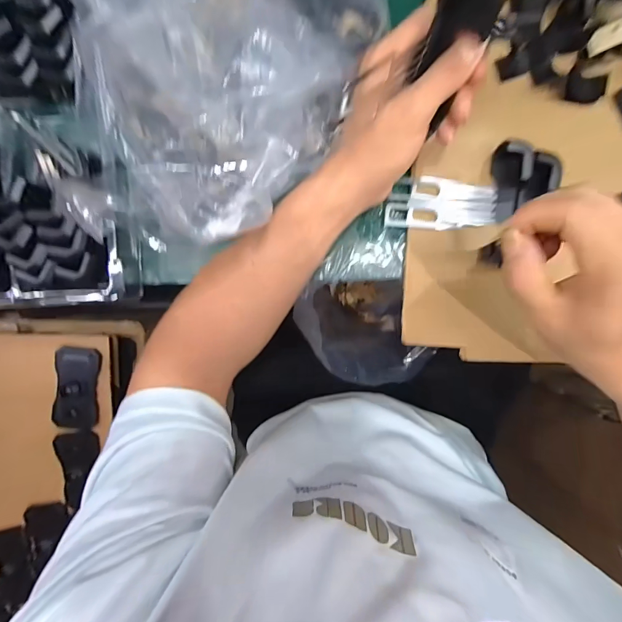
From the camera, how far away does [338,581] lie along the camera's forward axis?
8.39 inches

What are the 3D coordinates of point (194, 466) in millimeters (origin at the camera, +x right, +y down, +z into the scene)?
(-80, 108, 241)

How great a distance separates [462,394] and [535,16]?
43.5 centimetres

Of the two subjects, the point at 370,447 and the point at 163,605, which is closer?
the point at 163,605

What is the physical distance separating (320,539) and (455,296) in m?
0.23

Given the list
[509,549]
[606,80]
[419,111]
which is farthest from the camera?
[606,80]

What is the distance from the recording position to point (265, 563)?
0.21 m

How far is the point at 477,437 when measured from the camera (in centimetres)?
51.1

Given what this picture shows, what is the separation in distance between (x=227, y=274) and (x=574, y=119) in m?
0.34

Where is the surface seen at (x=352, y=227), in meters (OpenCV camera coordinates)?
(0.041, -0.081, 0.338)

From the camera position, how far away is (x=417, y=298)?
13.07 inches

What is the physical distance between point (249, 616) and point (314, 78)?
323 mm

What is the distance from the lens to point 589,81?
29.7 cm

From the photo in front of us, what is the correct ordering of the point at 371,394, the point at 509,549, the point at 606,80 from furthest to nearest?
1. the point at 371,394
2. the point at 606,80
3. the point at 509,549

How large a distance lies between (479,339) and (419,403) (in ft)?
0.67

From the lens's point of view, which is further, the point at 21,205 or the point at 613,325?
the point at 21,205

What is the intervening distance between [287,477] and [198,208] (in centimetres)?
22.9

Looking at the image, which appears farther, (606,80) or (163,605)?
(606,80)

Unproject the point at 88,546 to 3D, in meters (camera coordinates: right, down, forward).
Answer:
(-0.124, 0.132, 0.196)

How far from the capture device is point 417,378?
1.654ft

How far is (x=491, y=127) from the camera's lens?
31.5 centimetres

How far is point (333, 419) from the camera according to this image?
0.40 metres

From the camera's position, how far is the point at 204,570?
190mm
